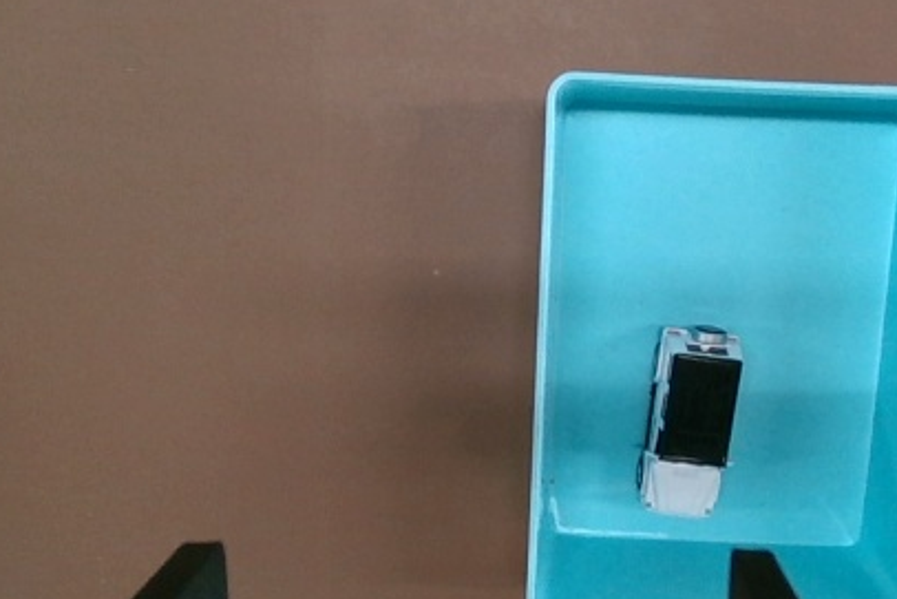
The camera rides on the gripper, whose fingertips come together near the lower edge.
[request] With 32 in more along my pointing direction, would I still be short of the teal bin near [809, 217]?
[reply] No
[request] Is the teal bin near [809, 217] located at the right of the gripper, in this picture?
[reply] Yes
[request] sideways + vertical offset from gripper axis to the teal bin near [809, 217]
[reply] Right: 7.5 in / up: 1.6 in
